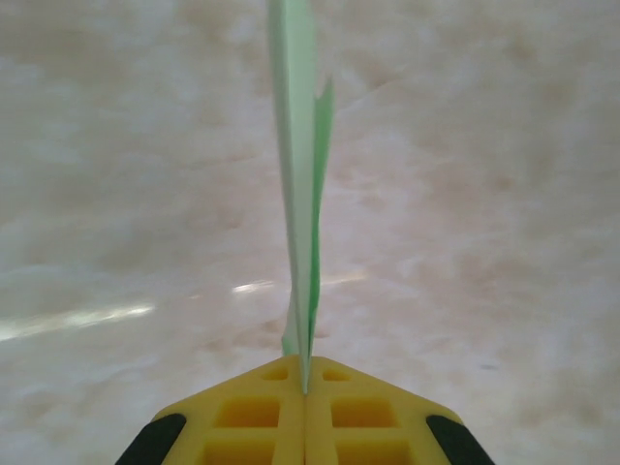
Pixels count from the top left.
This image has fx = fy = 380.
depth from camera for point 122,389
Use centimeters. Return JSON.
=> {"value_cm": 21.5}
Is the distance from the camera to point 226,404 smaller than the distance from the camera to point 368,309? Return JSON.
=> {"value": true}
Need depth of point 266,255 from the camera. Use centimeters. Return JSON.
=> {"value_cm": 25.0}
How distant is point 584,15 from point 266,255? Use centimeters. Return JSON.
=> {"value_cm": 41.0}
